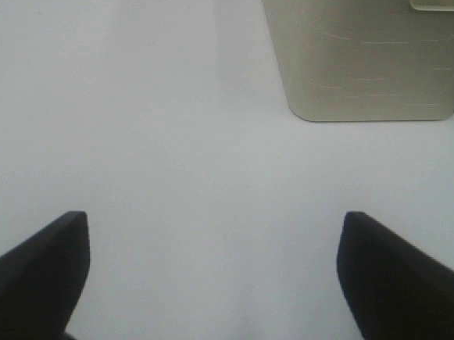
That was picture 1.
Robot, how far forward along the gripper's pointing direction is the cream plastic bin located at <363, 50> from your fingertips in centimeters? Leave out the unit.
29.8

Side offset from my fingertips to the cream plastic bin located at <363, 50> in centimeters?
15.6 right

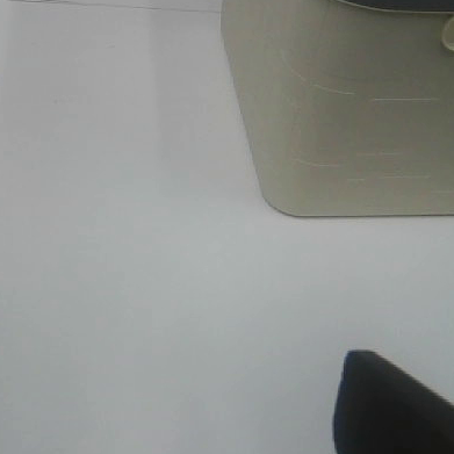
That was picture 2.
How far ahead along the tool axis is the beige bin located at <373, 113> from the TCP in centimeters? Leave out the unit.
29.9

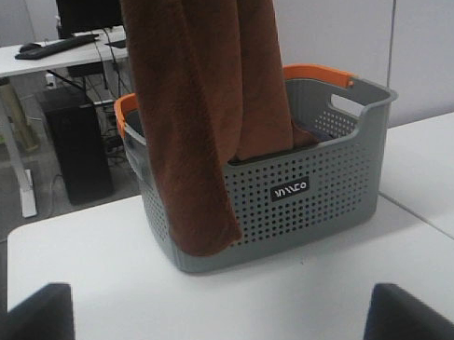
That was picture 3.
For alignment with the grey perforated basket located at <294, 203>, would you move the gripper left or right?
right

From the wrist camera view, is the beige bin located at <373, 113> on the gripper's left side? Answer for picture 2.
Nope.

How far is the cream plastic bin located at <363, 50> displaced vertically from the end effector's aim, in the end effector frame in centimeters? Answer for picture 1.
1.3 up

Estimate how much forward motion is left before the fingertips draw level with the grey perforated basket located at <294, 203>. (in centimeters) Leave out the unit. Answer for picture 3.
39.4

